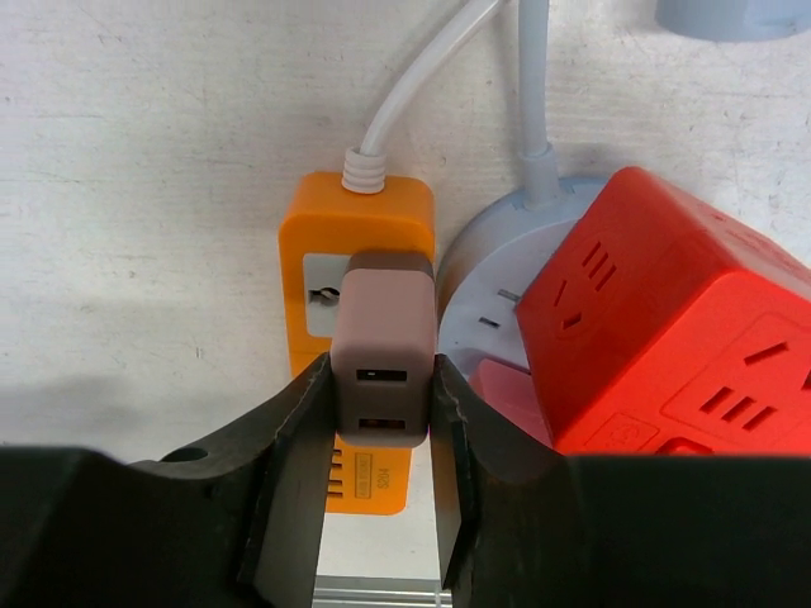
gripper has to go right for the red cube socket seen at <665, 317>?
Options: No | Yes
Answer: Yes
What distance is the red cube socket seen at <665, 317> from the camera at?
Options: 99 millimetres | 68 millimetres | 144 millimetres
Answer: 99 millimetres
